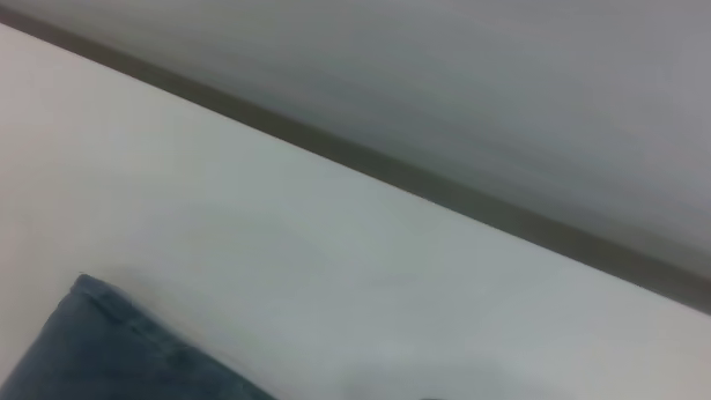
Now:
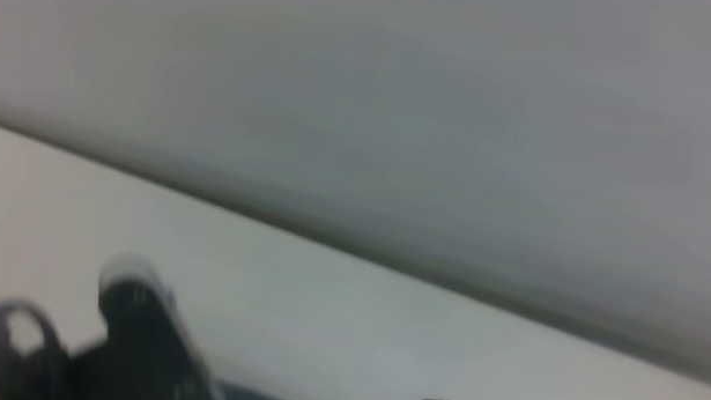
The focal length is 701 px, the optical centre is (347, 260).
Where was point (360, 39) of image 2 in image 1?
out of view
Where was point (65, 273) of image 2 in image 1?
out of view
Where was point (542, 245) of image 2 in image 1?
[595, 141]
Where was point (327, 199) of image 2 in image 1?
[291, 61]
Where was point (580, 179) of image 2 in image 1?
[683, 47]
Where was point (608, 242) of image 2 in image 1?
[696, 141]
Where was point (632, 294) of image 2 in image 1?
[706, 211]
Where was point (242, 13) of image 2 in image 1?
out of view
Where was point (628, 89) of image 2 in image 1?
out of view
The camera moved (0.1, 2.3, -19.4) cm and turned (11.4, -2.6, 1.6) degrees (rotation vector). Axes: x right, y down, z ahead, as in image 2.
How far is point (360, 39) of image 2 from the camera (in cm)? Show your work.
Same point in image 1: out of view, so can't triangulate
Depth ≈ 53.0 cm
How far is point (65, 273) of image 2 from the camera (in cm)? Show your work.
Same point in image 1: out of view, so can't triangulate
Depth ≈ 66.6 cm
